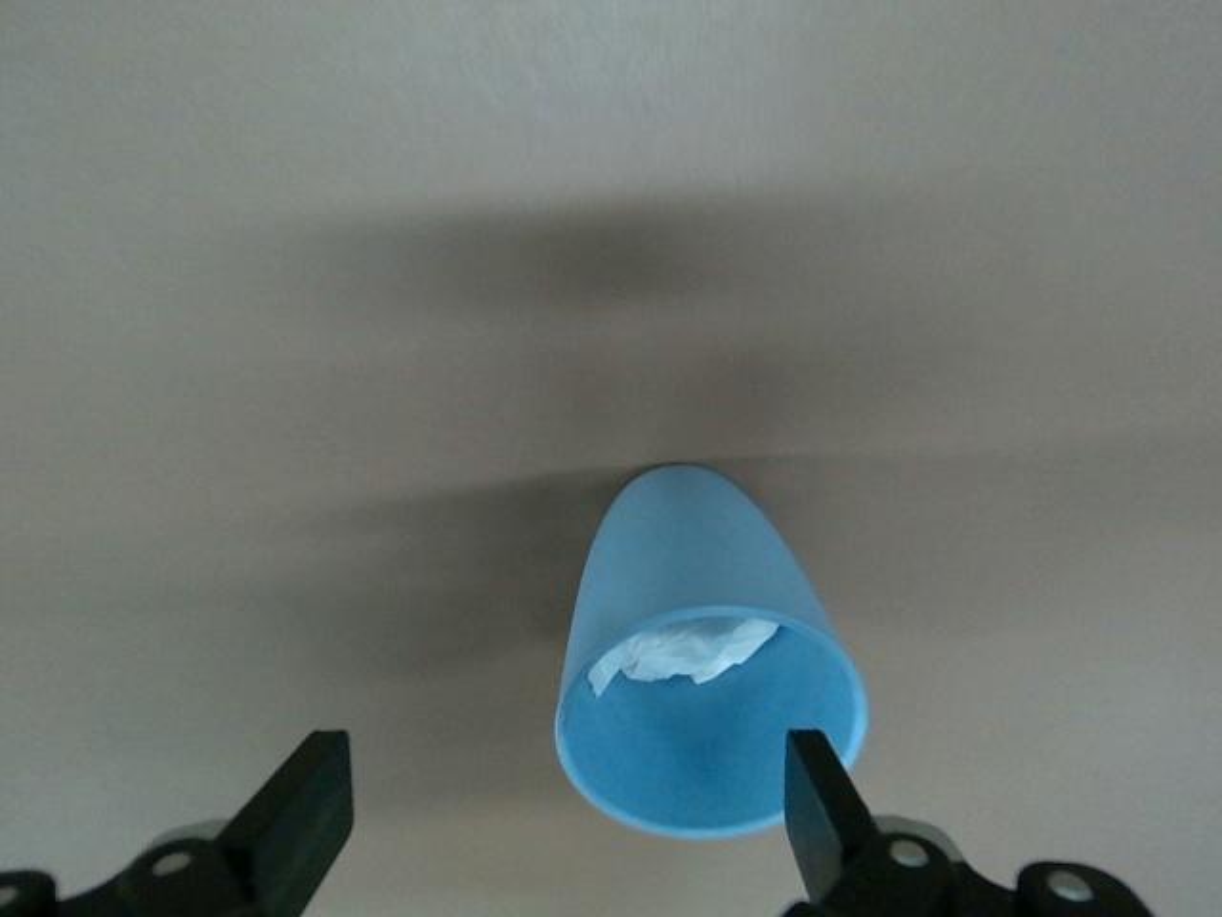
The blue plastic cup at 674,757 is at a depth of 22.6 centimetres.
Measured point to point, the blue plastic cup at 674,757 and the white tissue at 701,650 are 3.5 centimetres apart.
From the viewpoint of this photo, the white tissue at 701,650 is 24.3 centimetres away.
